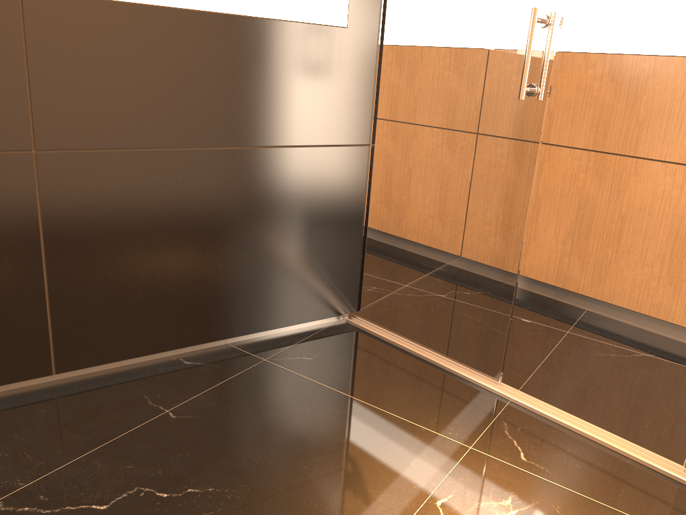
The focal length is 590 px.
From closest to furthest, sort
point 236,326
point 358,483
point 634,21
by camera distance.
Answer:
point 358,483, point 236,326, point 634,21

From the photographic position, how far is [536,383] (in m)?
2.66

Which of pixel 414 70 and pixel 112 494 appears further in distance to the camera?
pixel 414 70

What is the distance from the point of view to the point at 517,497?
193 cm

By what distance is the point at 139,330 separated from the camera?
8.18 feet

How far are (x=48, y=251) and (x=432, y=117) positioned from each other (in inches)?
64.5

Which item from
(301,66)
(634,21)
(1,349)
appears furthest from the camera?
(634,21)

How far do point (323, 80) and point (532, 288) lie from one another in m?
2.00

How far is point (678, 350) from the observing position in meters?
3.10

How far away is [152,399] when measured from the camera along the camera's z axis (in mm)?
2325

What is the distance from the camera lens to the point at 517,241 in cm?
240

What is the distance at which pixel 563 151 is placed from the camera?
3.44 metres

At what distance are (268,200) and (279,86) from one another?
49cm

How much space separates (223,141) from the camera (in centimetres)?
245

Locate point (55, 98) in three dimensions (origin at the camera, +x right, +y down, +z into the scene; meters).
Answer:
(-1.00, -0.55, 2.06)

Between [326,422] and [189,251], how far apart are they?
912 millimetres

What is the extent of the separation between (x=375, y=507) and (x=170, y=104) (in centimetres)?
163

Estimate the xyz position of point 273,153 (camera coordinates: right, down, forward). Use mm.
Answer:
(-303, -456, 2599)

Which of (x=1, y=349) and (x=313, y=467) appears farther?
(x=1, y=349)

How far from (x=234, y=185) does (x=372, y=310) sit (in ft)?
3.24

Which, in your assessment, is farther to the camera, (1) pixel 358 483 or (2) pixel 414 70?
(2) pixel 414 70

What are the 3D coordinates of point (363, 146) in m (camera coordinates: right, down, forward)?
(0.10, -0.53, 2.86)

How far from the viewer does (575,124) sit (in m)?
3.36
